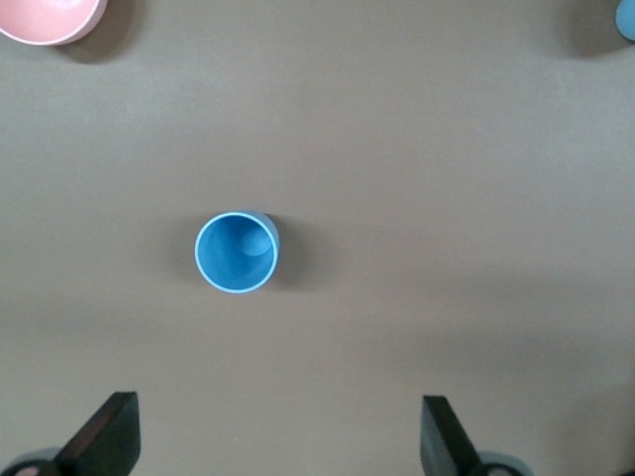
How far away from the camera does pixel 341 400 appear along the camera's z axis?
0.596 m

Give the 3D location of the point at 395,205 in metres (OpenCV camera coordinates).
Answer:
(0.090, -0.037, 0.553)

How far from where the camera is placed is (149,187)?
55.6 centimetres

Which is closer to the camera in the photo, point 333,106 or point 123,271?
point 333,106

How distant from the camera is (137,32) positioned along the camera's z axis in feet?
1.731

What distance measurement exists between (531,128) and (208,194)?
0.374 meters

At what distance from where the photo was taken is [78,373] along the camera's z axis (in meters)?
0.598

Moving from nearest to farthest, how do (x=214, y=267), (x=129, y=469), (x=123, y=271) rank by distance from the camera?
(x=129, y=469) < (x=214, y=267) < (x=123, y=271)

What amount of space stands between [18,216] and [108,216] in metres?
0.110

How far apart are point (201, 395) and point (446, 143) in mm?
423

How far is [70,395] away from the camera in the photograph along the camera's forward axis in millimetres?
604

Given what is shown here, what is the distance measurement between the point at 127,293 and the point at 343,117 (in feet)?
1.087

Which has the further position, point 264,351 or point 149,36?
point 264,351

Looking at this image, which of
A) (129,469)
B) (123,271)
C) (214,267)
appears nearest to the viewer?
(129,469)

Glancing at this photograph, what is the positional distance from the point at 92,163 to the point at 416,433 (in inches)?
20.05

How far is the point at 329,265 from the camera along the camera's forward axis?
56.7 centimetres

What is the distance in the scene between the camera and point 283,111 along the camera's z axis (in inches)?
21.20

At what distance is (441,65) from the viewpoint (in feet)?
1.726

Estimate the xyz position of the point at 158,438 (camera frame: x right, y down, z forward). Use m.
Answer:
(-0.202, 0.255, 0.611)

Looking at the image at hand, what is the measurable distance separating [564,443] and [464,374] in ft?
0.519

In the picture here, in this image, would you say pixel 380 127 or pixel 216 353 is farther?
pixel 216 353

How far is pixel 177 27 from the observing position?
526 millimetres

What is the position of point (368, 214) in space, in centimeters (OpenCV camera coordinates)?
(5.9, -2.7, 55.6)
